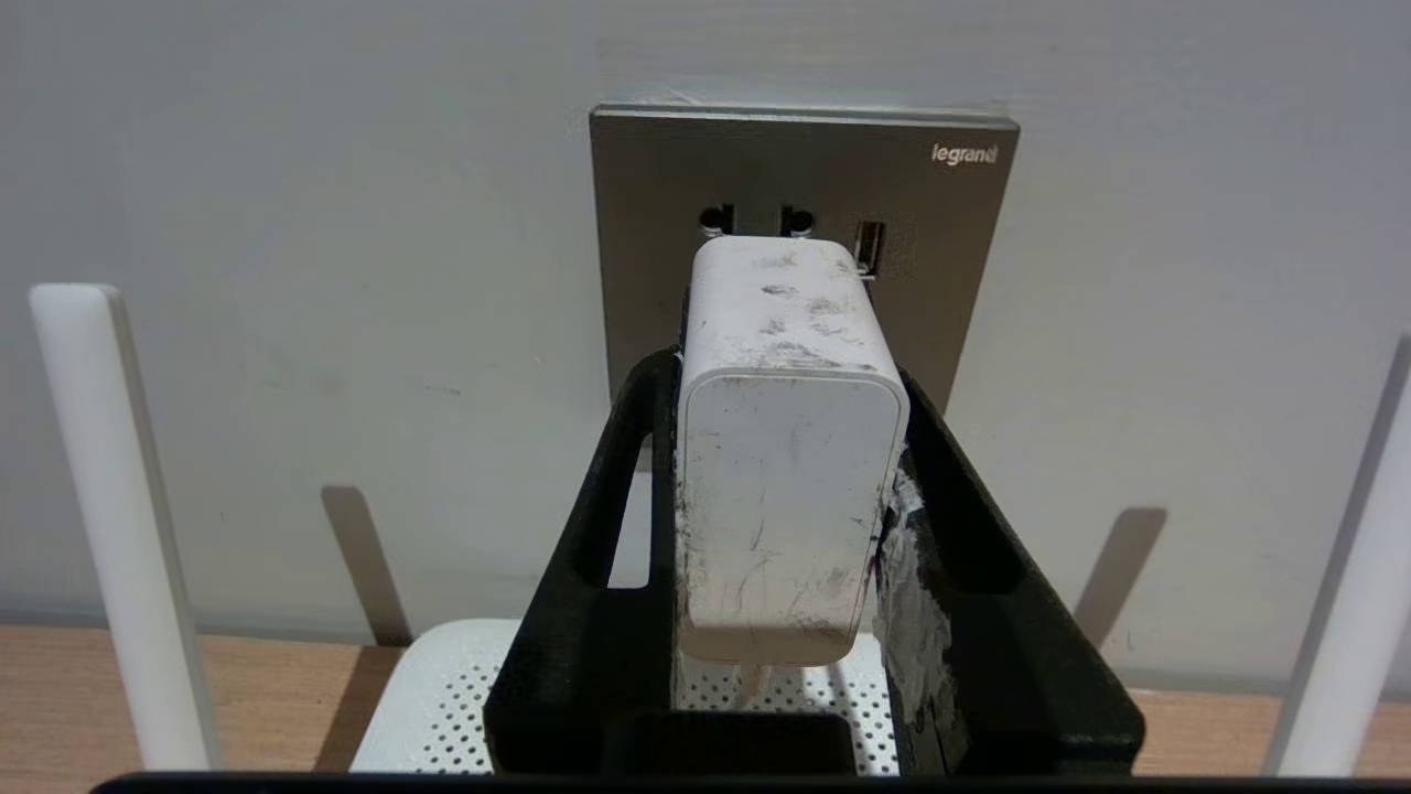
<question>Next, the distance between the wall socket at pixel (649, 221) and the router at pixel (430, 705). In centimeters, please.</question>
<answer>14.8</answer>
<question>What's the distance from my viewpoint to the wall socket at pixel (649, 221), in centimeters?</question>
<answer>15.1</answer>
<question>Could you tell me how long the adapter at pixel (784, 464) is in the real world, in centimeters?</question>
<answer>7.0</answer>
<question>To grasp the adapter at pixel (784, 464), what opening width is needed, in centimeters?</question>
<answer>3.0</answer>
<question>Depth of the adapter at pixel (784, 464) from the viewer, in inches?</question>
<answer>3.8</answer>
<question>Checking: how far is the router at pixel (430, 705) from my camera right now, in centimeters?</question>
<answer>20.0</answer>
